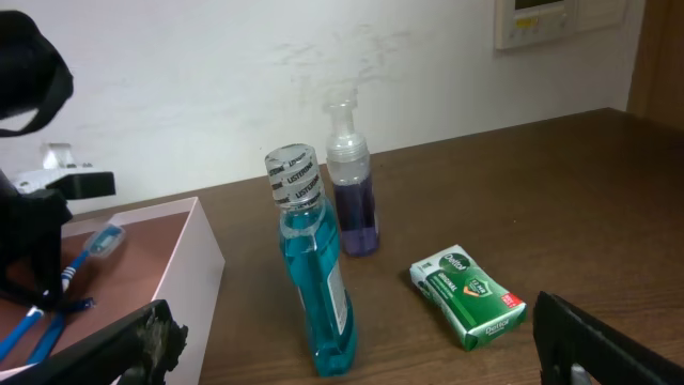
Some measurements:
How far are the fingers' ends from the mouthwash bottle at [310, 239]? 4.7 inches
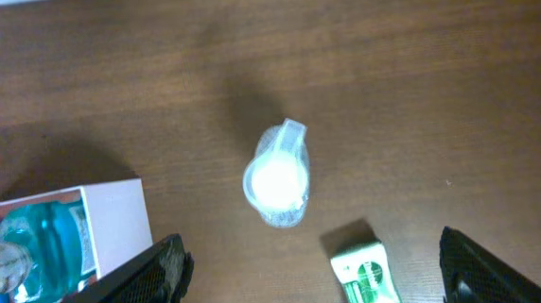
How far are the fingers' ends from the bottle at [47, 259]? 8.9 inches
